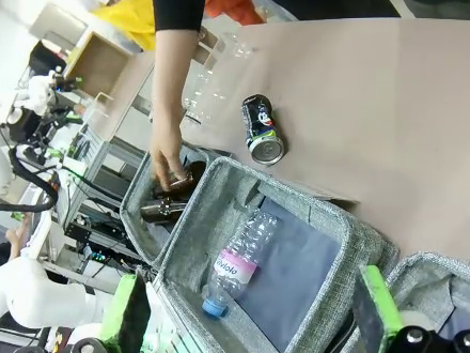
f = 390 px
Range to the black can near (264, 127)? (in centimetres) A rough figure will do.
I'd estimate 64 cm.
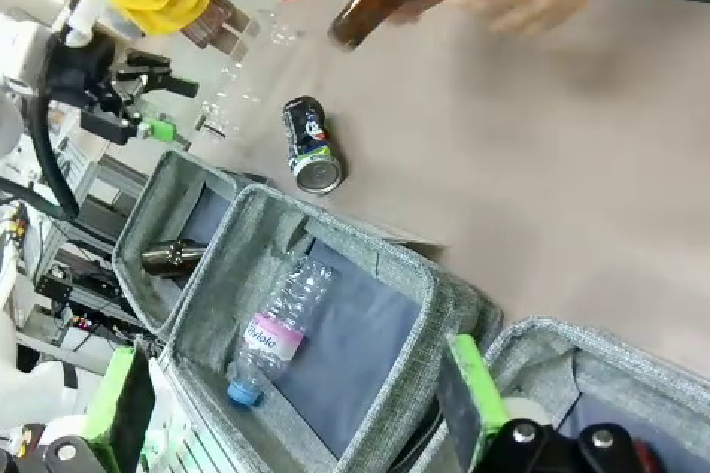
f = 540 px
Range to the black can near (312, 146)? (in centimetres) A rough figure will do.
I'd estimate 63 cm.
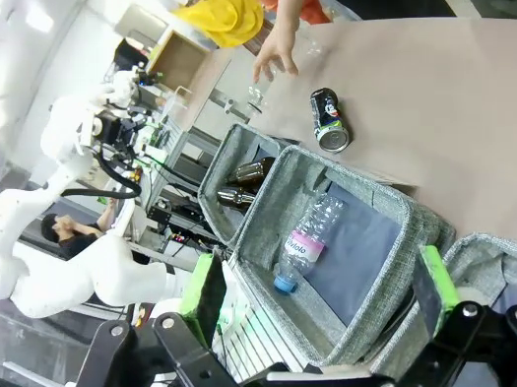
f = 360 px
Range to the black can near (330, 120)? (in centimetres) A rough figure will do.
I'd estimate 63 cm.
